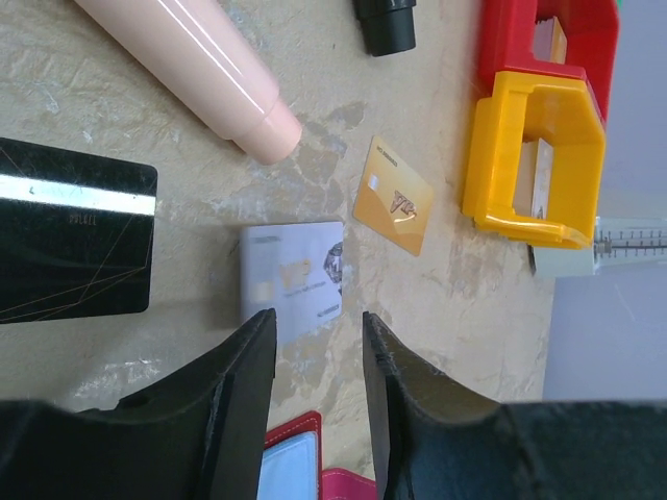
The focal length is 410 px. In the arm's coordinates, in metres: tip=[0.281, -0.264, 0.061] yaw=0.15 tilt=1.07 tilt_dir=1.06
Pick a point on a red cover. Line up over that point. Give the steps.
Red cover: pixel (309, 422)
Spot straight below the gripper: (236, 302)
Error right in the picture ~ 0.044 m
Error up in the picture ~ -0.071 m
Picture right, in the arm's axes = (cos(yaw), sin(yaw)) = (cos(0.15), sin(0.15)) = (0.989, 0.149)
Picture up, in the arm's axes = (-sin(yaw), cos(yaw)) = (-0.149, 0.989)
Move = error right * picture right + error up * picture up = 0.044 * (0.989, 0.149) + (-0.071) * (-0.149, 0.989) = (0.054, -0.064) m
Goal = tip + move = (0.281, -0.264) + (0.054, -0.064) = (0.335, -0.328) m
Distance to move = sqrt(0.054**2 + (-0.064)**2) = 0.084 m
Lined up before the move (within 0.02 m)? 0.084 >= 0.02, so no
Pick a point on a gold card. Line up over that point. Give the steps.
Gold card: pixel (394, 198)
Spot straight below the gripper: (236, 302)
Error right in the picture ~ 0.124 m
Error up in the picture ~ 0.052 m
Picture right, in the arm's axes = (cos(yaw), sin(yaw)) = (cos(0.15), sin(0.15)) = (0.989, 0.149)
Picture up, in the arm's axes = (-sin(yaw), cos(yaw)) = (-0.149, 0.989)
Move = error right * picture right + error up * picture up = 0.124 * (0.989, 0.149) + 0.052 * (-0.149, 0.989) = (0.115, 0.070) m
Goal = tip + move = (0.281, -0.264) + (0.115, 0.070) = (0.396, -0.194) m
Distance to move = sqrt(0.115**2 + 0.070**2) = 0.135 m
Lined up before the move (within 0.02 m)? 0.135 >= 0.02, so no
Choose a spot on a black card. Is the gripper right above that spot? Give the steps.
Black card: pixel (77, 210)
Spot straight below the gripper: (236, 302)
Error right in the picture ~ -0.061 m
Error up in the picture ~ 0.039 m
Picture right, in the arm's axes = (cos(yaw), sin(yaw)) = (cos(0.15), sin(0.15)) = (0.989, 0.149)
Picture up, in the arm's axes = (-sin(yaw), cos(yaw)) = (-0.149, 0.989)
Move = error right * picture right + error up * picture up = -0.061 * (0.989, 0.149) + 0.039 * (-0.149, 0.989) = (-0.066, 0.029) m
Goal = tip + move = (0.281, -0.264) + (-0.066, 0.029) = (0.215, -0.235) m
Distance to move = sqrt((-0.066)**2 + 0.029**2) = 0.072 m
Lined up (within 0.02 m)? 0.072 >= 0.02, so no
